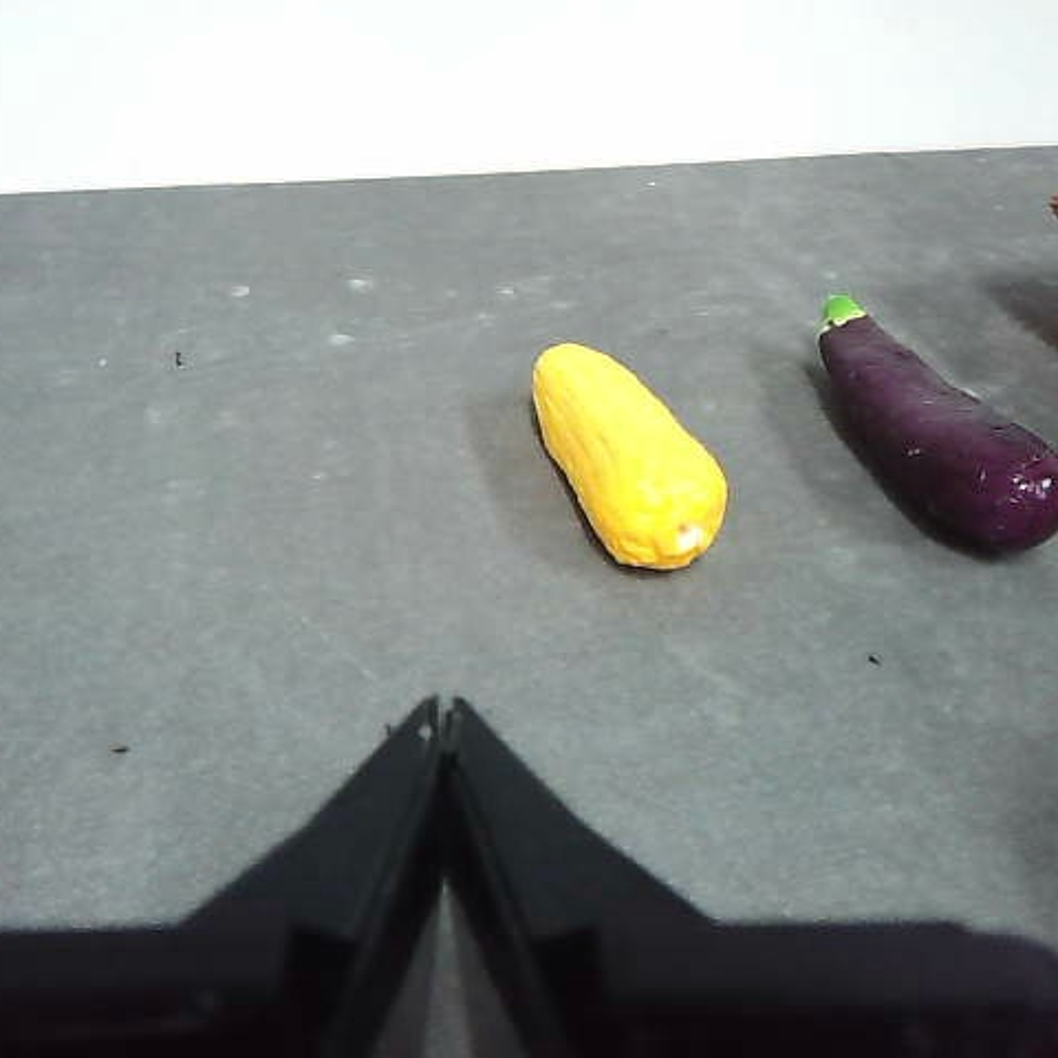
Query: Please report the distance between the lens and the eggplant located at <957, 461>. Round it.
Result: 33 cm
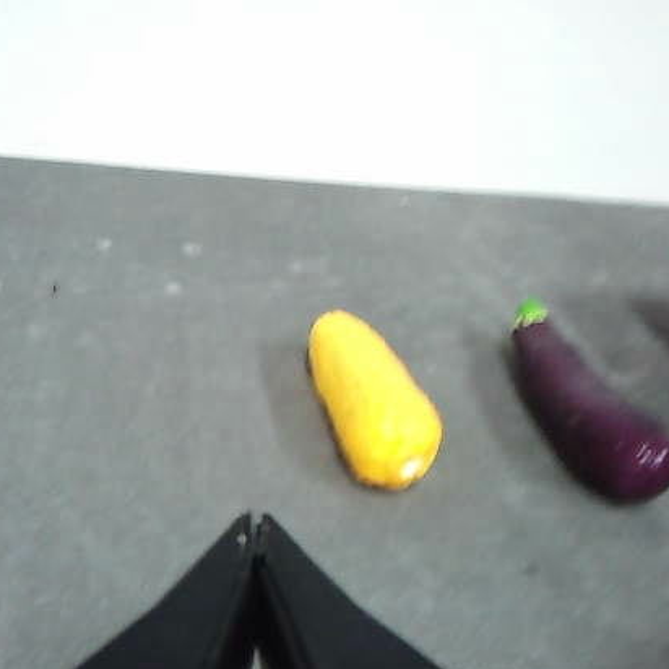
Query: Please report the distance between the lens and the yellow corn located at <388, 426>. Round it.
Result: 33 cm
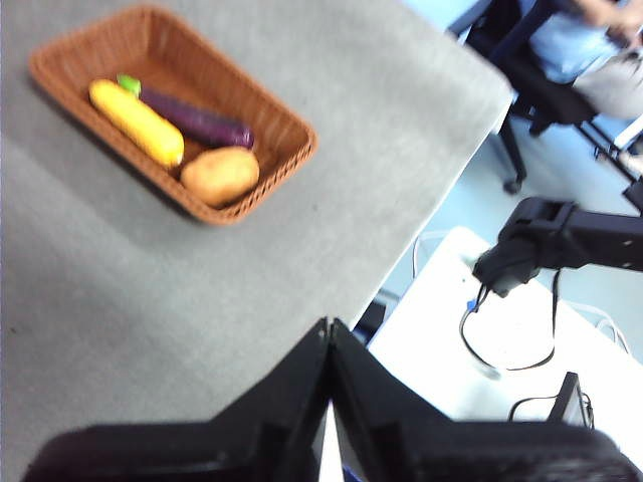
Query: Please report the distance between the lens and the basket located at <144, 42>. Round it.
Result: 59 cm
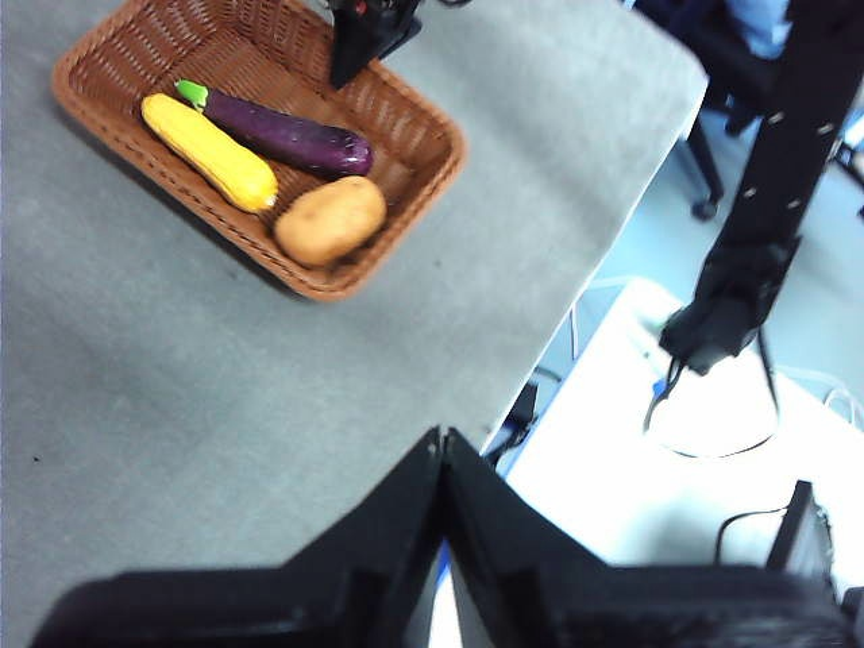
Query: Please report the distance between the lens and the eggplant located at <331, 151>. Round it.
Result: 54 cm
